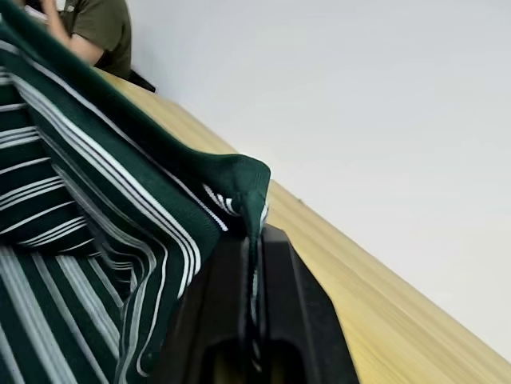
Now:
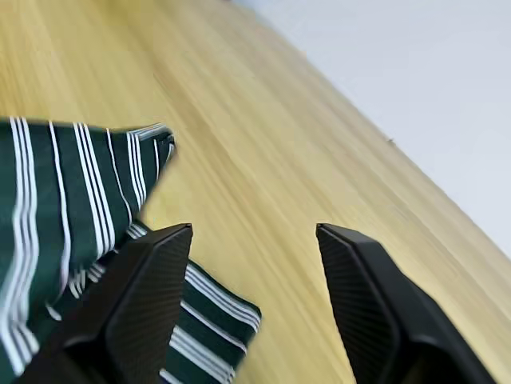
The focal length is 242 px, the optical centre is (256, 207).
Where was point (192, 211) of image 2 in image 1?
hidden
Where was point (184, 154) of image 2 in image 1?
hidden
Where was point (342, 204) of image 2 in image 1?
hidden
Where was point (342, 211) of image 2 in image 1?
hidden
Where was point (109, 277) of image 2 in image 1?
on the gripper
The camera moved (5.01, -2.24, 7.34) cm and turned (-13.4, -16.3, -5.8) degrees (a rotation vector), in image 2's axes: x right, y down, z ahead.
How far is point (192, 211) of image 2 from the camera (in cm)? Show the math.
In image 1: hidden, so can't triangulate
Depth by eye ≈ 22.7 cm
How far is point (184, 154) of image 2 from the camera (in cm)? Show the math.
In image 1: hidden, so can't triangulate
Depth by eye ≈ 27.6 cm
